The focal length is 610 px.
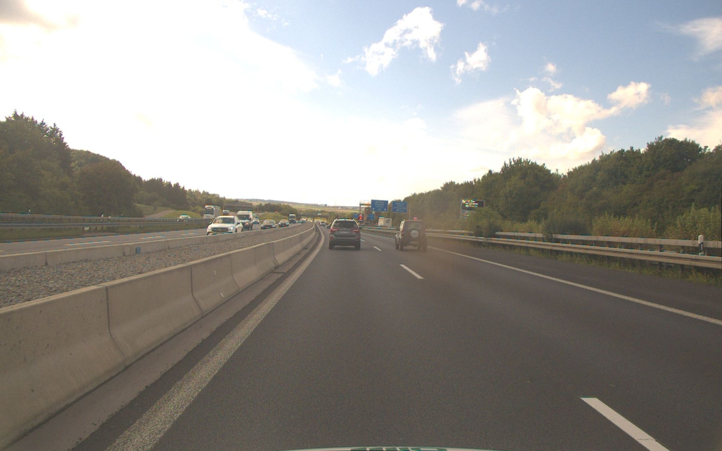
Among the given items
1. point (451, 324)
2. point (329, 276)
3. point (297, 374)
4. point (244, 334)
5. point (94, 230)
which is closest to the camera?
point (297, 374)

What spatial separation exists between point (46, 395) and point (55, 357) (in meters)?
0.42

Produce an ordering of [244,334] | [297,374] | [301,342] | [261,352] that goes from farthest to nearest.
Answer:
[244,334]
[301,342]
[261,352]
[297,374]

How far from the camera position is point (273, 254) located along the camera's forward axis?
69.7ft

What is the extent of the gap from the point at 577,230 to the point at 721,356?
23994mm

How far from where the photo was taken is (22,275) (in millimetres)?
8494

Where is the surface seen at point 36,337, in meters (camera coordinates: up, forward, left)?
(-0.89, 4.92, 2.68)

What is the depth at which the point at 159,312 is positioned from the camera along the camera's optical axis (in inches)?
315

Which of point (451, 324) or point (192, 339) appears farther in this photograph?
point (451, 324)

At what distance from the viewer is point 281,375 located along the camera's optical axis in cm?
612

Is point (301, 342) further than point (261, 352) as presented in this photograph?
Yes

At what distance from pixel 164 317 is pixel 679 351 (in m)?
6.57

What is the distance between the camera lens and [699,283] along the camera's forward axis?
628 inches

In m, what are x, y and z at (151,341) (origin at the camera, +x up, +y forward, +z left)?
(-1.36, 7.25, 2.57)

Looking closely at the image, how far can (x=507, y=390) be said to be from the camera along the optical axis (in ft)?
18.7

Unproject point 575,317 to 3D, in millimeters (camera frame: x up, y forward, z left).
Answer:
(-1536, 10242, -3512)

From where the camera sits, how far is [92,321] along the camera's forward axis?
19.5 feet

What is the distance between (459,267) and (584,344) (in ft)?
45.0

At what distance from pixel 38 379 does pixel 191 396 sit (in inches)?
47.7

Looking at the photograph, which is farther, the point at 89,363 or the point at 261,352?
the point at 261,352

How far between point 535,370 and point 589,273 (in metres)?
13.7

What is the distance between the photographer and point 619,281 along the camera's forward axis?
1663 cm

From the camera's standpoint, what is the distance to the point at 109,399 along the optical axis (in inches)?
213
